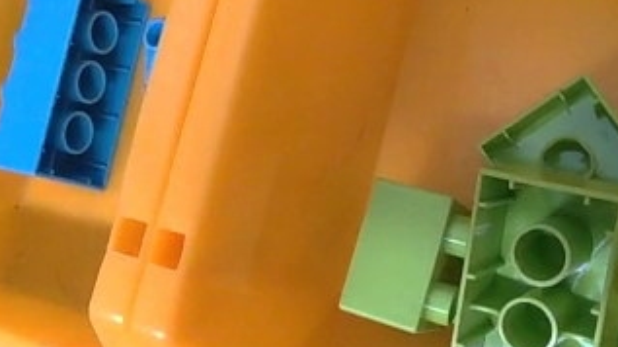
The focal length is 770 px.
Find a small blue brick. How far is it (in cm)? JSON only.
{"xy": [77, 43], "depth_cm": 23.2}
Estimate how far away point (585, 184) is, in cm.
16.2
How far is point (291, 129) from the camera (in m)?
0.17
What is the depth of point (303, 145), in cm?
17.3
